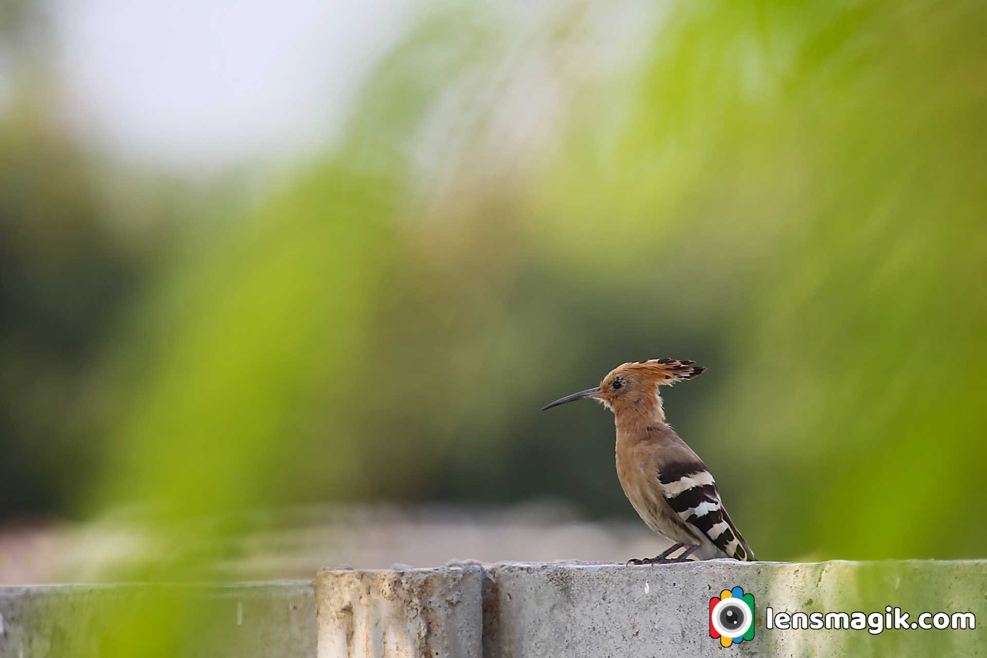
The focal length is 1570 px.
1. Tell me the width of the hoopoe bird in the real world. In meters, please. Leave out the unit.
0.07
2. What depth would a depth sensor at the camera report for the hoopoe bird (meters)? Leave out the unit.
1.37
